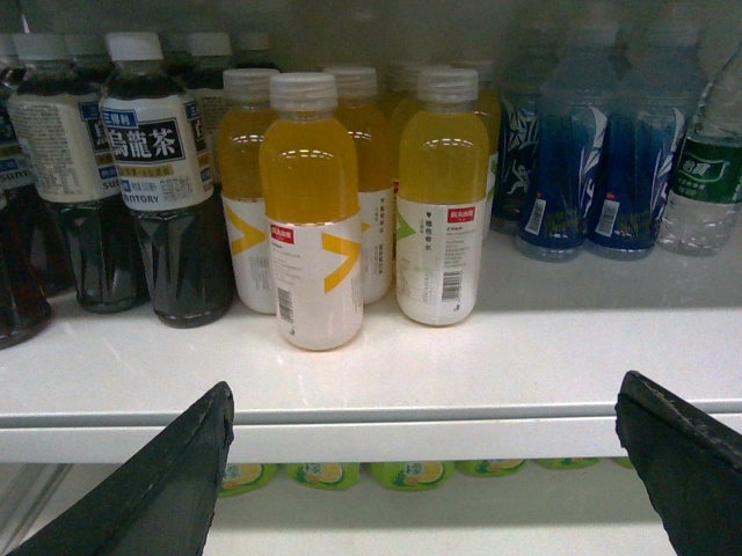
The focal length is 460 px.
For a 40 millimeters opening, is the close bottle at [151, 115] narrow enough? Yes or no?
no
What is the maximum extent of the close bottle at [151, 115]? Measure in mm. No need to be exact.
205 millimeters
